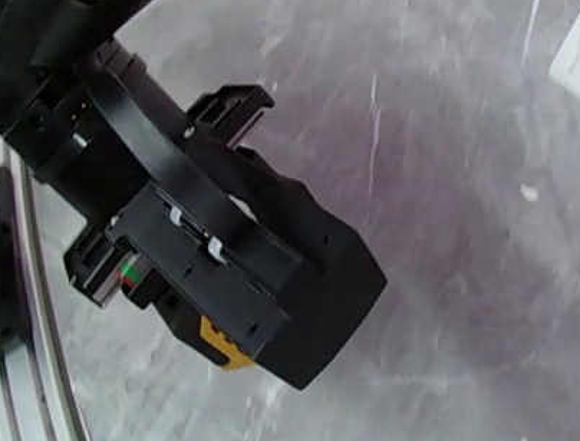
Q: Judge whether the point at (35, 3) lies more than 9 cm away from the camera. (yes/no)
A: Yes
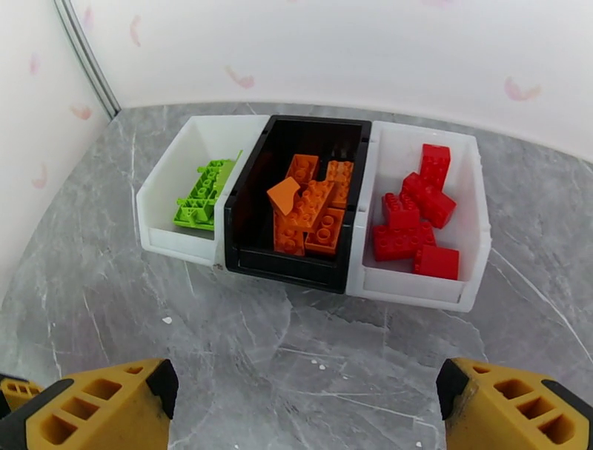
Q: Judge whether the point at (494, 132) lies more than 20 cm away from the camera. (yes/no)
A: Yes
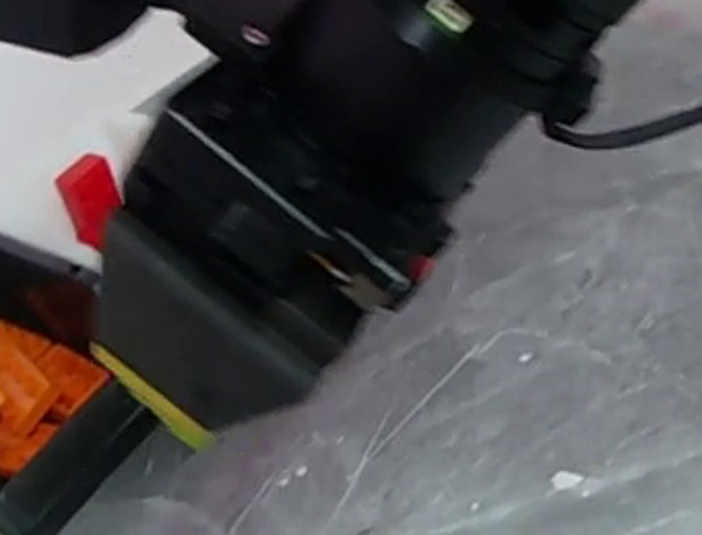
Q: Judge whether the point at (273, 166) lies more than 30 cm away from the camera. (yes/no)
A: No
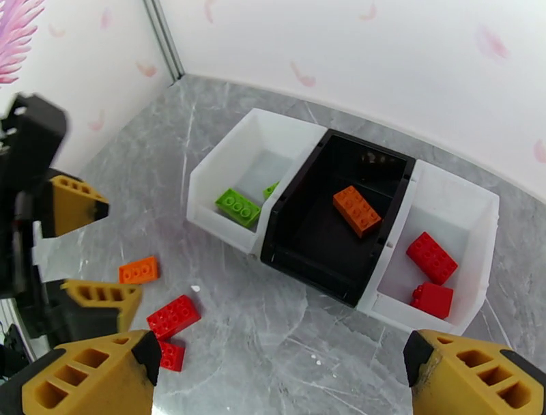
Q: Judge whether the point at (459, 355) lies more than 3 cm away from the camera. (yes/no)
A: Yes
